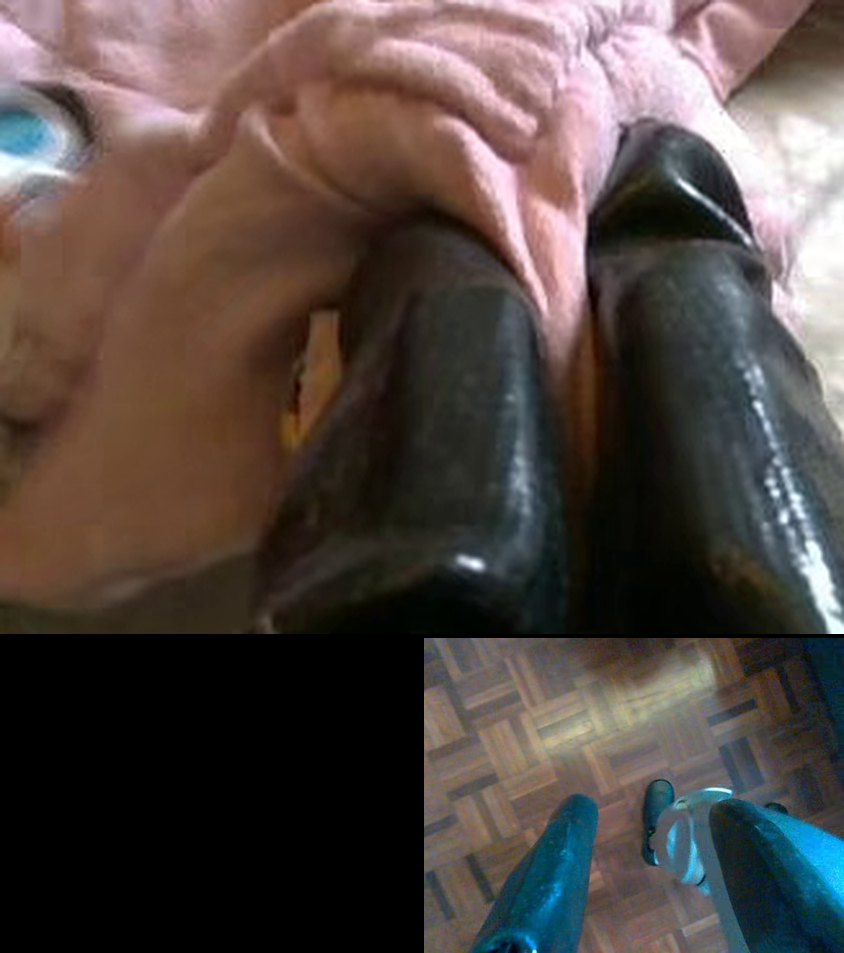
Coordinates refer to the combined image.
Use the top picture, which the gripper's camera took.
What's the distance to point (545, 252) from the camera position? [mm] 74 millimetres
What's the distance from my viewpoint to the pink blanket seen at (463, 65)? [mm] 86 millimetres
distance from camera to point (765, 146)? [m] 0.516 metres
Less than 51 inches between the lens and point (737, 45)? Yes
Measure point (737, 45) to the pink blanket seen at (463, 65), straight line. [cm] 51.3 centimetres
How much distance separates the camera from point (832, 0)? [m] 0.602 metres
